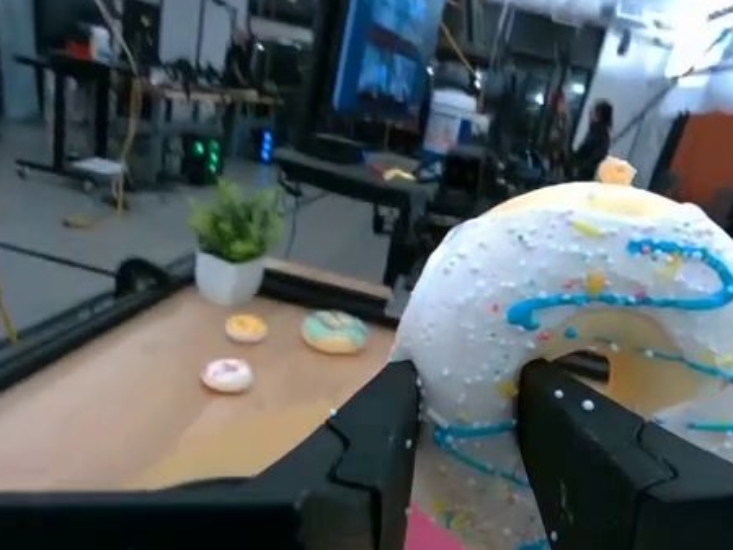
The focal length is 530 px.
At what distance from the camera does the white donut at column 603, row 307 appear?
About 9 cm.
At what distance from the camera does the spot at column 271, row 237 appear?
About 71 cm.
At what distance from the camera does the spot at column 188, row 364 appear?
About 58 cm.
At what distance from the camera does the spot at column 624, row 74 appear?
About 415 cm.
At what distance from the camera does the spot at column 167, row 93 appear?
About 434 cm.
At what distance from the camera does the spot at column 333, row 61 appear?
About 118 cm.
